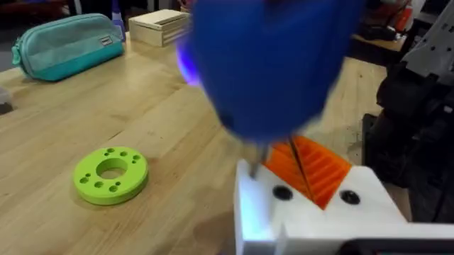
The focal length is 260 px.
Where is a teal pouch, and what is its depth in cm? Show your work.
Location: (68, 43)
Endpoints: (58, 20), (74, 73)
Apparent size = sqrt((74 - 58)^2 + (73 - 20)^2) = 55 px
Real size ≈ 10.9 cm
Depth = focal length * real size / apparent size = 260 * 10.9 / 55 = 51.5 cm
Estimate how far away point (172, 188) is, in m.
0.35
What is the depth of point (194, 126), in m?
0.47
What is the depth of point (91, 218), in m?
0.30
